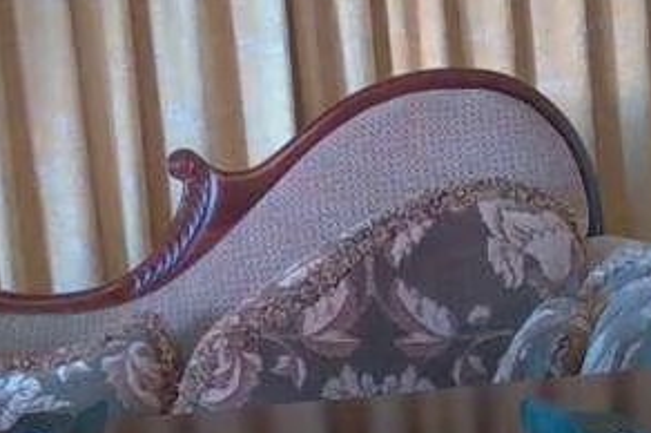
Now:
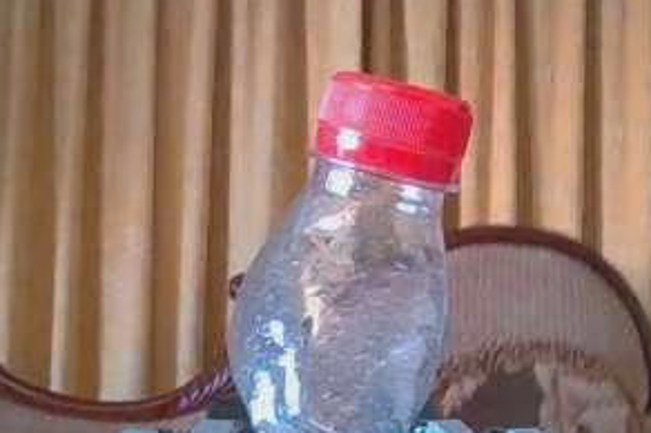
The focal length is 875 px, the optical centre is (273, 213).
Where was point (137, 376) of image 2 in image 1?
[87, 264]
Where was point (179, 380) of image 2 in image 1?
[131, 263]
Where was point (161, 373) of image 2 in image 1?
[112, 259]
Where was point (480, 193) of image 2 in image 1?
[410, 38]
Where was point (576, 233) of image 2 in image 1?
[509, 69]
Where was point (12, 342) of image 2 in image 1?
out of view
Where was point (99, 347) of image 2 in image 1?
[45, 241]
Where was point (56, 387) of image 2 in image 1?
[7, 286]
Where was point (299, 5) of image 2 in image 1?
out of view
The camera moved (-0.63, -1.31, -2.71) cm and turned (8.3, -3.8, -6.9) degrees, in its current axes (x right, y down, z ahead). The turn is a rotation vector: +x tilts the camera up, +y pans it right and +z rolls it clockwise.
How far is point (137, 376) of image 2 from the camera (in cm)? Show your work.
Match in image 1: (87, 264)
Lens distortion: small
Corrected for the turn = (87, 264) rotated by (-8.3, 3.8, 6.9) degrees = (132, 372)
Parallax in x = 132 - 137 = -5 px, too small to triangulate
Estimated depth: about 227.7 cm
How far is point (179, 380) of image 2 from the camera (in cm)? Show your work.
Match in image 1: (131, 263)
Lens distortion: small
Corrected for the turn = (131, 263) rotated by (-8.3, 3.8, 6.9) degrees = (175, 377)
Parallax in x = 175 - 179 = -4 px, too small to triangulate
Estimated depth: about 227.9 cm
